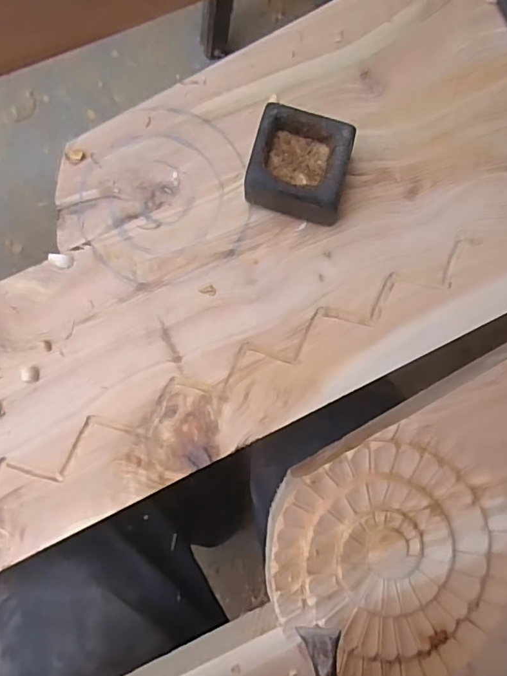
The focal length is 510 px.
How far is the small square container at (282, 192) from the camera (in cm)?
25.8
